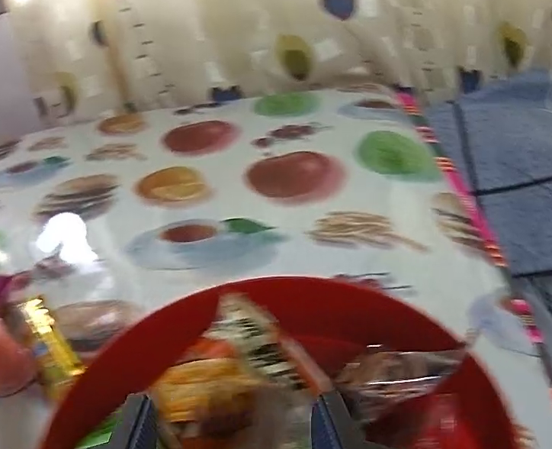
- the surface at 453,69 distance to camera: 65 cm
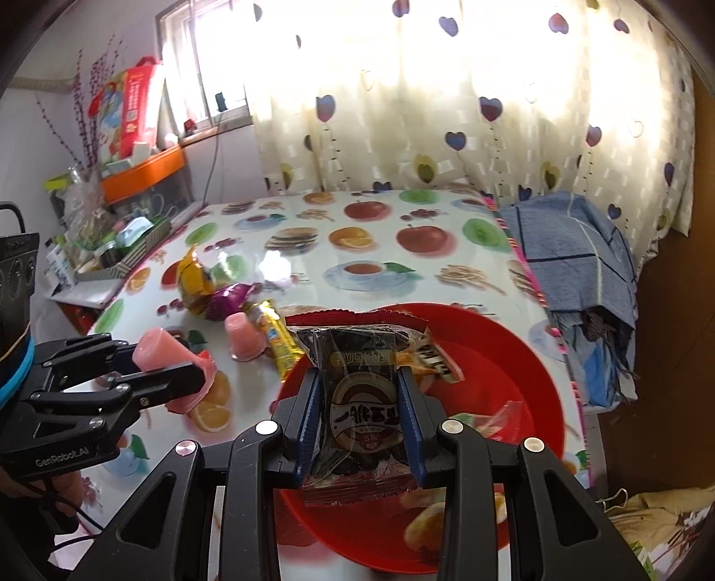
- the surface at 151,150 distance to camera: 51 cm
